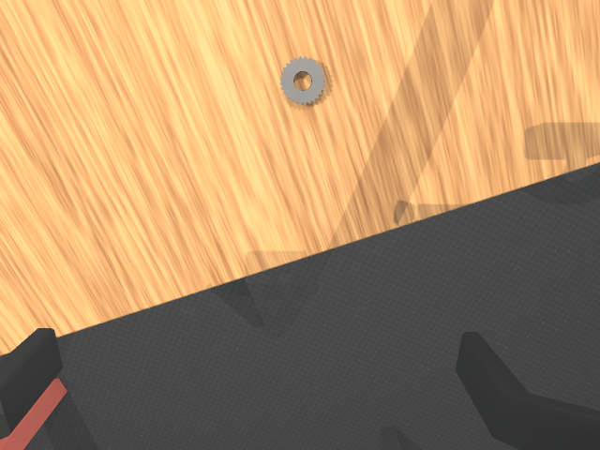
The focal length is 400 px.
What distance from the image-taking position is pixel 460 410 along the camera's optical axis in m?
1.47

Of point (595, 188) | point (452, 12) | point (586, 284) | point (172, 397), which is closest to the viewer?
point (452, 12)

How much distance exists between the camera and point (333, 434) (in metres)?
1.50

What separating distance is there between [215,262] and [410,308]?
103.9 cm

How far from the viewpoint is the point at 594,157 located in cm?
39.4

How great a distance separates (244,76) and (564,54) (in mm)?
293

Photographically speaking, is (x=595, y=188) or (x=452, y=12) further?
(x=595, y=188)

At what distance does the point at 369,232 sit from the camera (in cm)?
41.7

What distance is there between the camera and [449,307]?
132.8 centimetres

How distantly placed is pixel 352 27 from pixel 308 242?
0.21 m

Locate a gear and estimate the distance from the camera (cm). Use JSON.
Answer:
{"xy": [313, 74], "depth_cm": 35.1}

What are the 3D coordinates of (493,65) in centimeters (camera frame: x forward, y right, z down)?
(36.5, 17.7, -14.6)

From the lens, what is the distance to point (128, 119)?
0.38 m

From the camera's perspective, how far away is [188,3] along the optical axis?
1.135 ft

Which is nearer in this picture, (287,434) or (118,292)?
(118,292)

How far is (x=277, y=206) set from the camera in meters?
0.41

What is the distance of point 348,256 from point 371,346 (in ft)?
1.15

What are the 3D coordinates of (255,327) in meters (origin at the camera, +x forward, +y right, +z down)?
(1.345, -0.150, 0.346)
